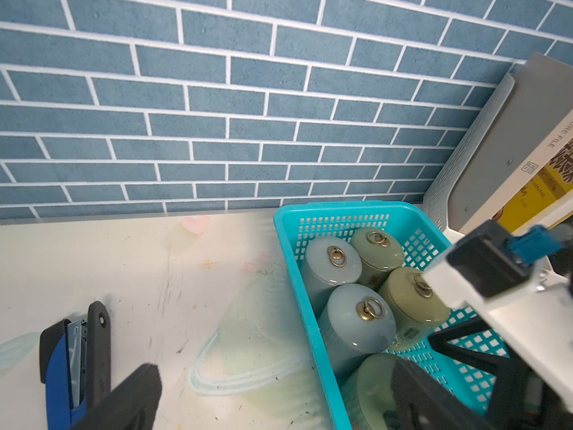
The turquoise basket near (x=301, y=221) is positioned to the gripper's right.
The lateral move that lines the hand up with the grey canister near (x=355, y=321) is 0.088 m to the right.
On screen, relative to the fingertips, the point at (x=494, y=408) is lower.
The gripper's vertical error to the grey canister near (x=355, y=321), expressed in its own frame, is 0.122 m down.
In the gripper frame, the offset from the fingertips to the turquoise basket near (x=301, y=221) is 0.040 m to the right, 0.081 m down and 0.284 m forward.
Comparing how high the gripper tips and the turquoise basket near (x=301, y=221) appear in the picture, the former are lower.
